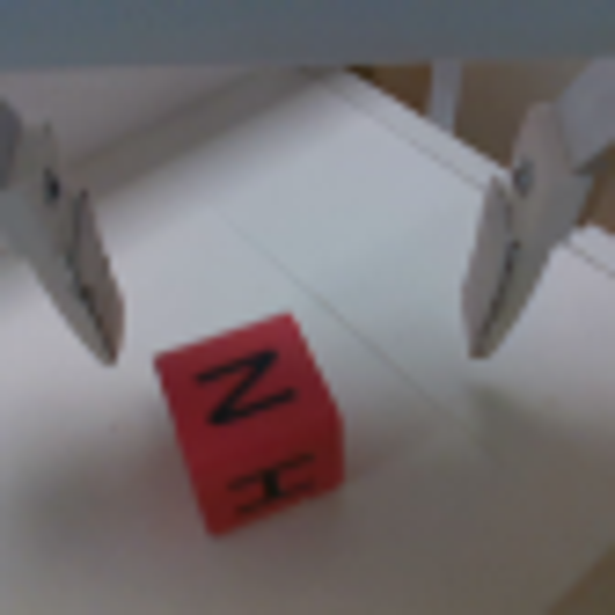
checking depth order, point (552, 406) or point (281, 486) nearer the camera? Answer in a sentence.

Point (281, 486) sits closer.

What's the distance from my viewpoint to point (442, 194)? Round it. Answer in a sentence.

It's roughly 25 cm from the lens.

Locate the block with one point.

(267, 428)

